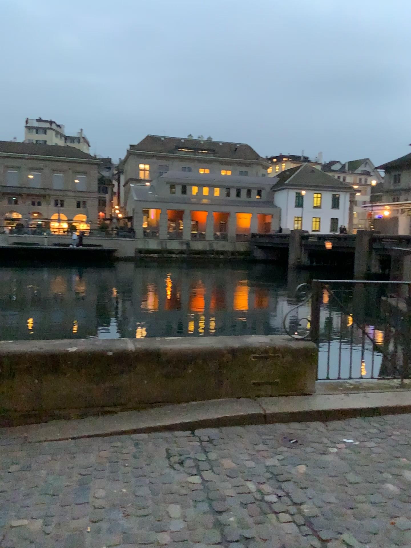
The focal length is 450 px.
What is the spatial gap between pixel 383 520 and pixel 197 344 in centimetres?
205

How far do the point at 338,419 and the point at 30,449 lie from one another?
7.82ft

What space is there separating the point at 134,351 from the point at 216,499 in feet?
5.25

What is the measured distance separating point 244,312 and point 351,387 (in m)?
1.22

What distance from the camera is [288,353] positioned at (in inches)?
163

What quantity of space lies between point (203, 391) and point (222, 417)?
1.02 feet

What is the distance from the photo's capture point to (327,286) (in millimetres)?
4336

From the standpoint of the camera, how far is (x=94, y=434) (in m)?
3.38

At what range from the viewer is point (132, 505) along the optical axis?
2.43m

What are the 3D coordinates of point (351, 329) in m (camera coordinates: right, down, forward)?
(1.40, 0.59, 4.34)

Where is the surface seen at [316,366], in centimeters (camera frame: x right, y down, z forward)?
(106, 92, 426)

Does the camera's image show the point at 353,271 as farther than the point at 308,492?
Yes

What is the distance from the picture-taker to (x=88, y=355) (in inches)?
146

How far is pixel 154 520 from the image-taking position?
2295 mm

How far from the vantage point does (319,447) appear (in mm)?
3191

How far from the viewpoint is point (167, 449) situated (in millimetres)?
3141

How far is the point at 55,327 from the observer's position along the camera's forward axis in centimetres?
388

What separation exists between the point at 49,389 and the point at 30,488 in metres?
1.12

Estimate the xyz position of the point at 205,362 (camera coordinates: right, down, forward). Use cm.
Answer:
(1, 82, 394)
